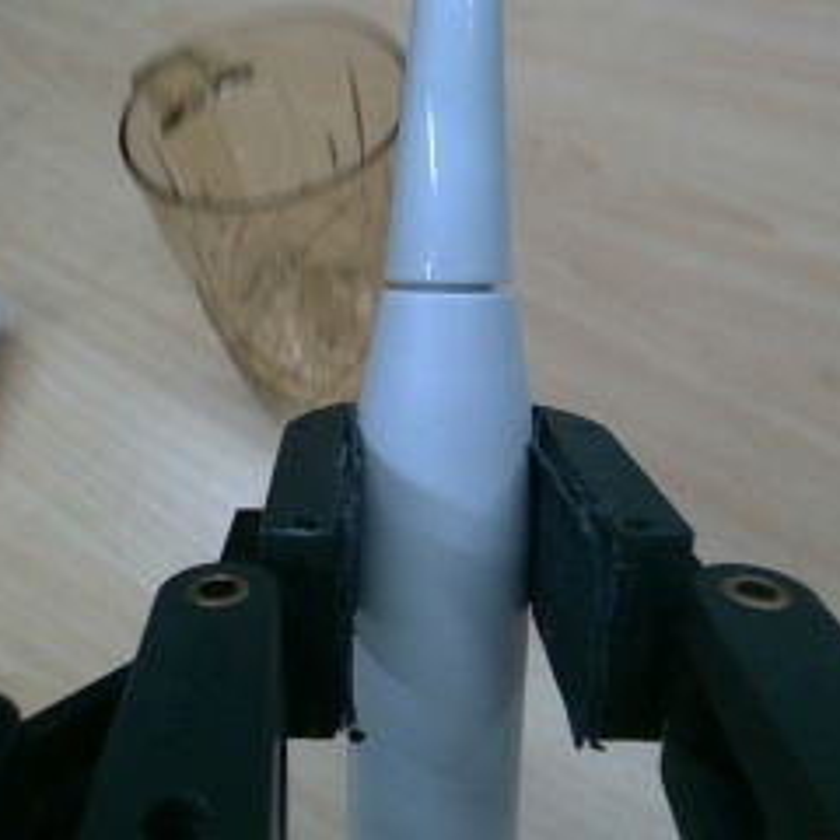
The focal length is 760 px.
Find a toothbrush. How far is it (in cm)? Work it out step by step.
Location: (442, 400)
Edge pixels: (358, 418), (529, 422)
Span in pixels = sqrt((529 - 358)^2 + (422 - 418)^2) = 171 px
Real span ≈ 2.1 cm
Distance = focal length * real span / span in pixels = 760 * 2.1 / 171 = 9.3 cm
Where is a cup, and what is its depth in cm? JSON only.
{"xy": [264, 106], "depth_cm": 23.6}
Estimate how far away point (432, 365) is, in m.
0.092
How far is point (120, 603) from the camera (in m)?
0.238
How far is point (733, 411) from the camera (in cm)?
24.3
